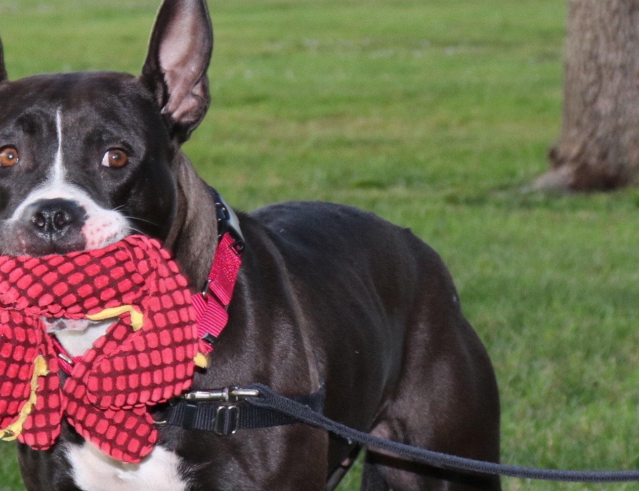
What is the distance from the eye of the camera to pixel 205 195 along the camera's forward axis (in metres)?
3.40

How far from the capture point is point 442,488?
3.92 m

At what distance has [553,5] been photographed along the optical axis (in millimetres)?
27276

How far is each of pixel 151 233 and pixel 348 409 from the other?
2.16 feet

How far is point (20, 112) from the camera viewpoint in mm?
3250

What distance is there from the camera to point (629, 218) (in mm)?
10226

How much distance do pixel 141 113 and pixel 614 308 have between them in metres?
4.91

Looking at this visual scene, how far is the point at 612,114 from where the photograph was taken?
36.3 ft

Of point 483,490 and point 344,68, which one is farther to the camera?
point 344,68

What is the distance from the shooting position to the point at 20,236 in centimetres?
299

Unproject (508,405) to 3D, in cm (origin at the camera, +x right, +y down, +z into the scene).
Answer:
(71, 60, 627)

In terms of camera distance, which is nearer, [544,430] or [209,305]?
[209,305]

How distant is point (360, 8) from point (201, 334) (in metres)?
24.5

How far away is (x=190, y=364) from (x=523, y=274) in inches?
219

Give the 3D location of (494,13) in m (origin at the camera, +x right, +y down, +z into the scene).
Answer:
(2.64, -3.50, 25.82)

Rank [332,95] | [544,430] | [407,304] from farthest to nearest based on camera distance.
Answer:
[332,95]
[544,430]
[407,304]

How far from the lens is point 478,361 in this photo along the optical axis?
4.01 m

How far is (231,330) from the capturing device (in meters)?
3.26

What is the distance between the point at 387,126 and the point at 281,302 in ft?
36.1

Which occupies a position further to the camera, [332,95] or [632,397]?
[332,95]

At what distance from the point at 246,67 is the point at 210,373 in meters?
15.9

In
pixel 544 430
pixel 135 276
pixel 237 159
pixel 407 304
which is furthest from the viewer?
pixel 237 159

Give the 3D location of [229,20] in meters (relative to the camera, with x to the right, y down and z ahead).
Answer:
(-1.34, -3.32, 25.00)
